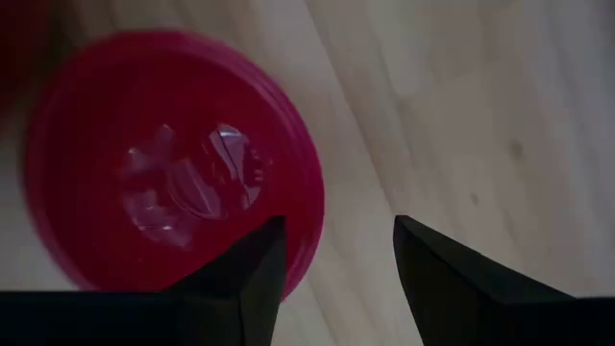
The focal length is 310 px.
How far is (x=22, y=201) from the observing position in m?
0.195

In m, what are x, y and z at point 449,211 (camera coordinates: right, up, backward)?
(0.073, -0.019, -0.159)

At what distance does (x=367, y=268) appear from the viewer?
172 mm

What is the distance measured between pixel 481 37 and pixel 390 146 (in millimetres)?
63

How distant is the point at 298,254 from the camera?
119mm

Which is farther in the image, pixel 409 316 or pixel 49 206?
pixel 409 316

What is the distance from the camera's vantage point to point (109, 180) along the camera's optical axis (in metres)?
0.150

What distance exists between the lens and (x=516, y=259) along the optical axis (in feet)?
0.524

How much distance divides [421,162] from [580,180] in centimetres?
7.5

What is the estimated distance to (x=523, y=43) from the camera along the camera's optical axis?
139mm

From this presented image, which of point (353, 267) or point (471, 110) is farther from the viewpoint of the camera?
point (353, 267)

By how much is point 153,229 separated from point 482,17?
186 millimetres

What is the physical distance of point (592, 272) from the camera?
15.6 centimetres

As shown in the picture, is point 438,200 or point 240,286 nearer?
point 240,286

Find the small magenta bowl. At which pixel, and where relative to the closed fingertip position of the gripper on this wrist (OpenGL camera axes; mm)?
[174, 159], offset (-76, 26, -44)

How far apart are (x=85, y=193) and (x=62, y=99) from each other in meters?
0.043

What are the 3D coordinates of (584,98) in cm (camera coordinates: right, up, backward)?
(12.6, 3.4, -14.0)

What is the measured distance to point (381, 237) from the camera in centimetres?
16.7
